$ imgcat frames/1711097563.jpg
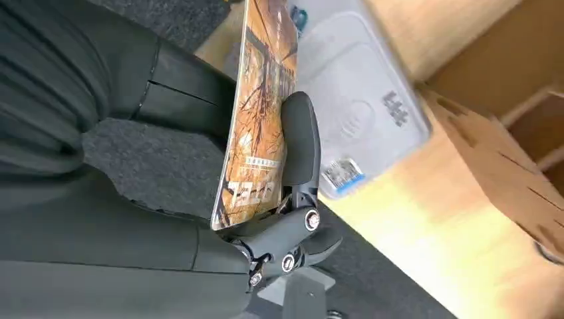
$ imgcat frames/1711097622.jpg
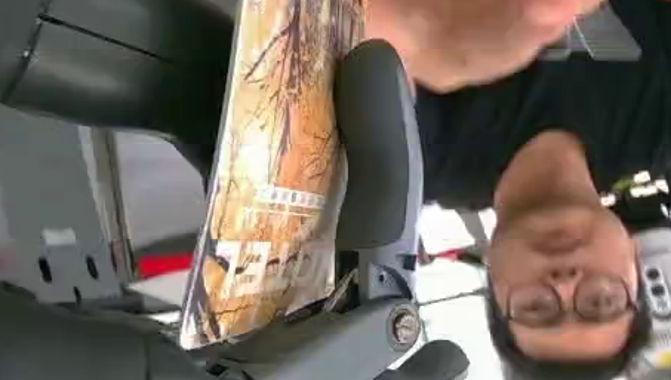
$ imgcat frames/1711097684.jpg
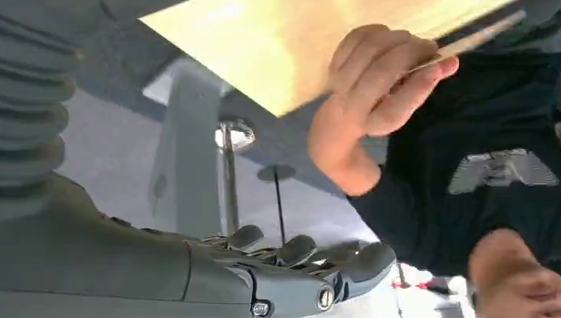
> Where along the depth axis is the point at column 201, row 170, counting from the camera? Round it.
136 cm
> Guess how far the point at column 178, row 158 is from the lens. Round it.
132 cm
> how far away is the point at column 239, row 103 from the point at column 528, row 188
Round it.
146 cm
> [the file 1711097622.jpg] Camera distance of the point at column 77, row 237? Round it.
135 cm
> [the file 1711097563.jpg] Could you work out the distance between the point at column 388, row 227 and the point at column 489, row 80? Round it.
16 cm
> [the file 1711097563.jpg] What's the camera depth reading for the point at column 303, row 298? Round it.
140 cm
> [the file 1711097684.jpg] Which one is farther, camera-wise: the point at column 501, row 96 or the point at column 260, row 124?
the point at column 260, row 124
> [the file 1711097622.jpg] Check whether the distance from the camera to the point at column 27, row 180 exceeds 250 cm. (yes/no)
no
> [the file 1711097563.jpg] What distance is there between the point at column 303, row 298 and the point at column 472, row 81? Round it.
143 cm
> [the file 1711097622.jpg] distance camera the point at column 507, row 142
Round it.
85 cm
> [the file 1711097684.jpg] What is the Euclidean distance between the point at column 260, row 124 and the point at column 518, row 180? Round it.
158 cm
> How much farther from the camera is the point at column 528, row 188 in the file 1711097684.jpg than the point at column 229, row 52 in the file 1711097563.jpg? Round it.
49 cm
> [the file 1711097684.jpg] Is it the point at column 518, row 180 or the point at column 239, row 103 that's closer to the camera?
the point at column 518, row 180
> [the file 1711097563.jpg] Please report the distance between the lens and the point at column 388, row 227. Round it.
27 cm
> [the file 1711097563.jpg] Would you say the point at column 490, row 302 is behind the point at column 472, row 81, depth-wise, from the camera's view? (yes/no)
yes
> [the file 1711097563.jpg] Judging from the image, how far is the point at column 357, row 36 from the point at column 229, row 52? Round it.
8 cm
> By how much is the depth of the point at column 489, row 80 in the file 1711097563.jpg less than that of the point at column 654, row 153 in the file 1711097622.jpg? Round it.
73 cm
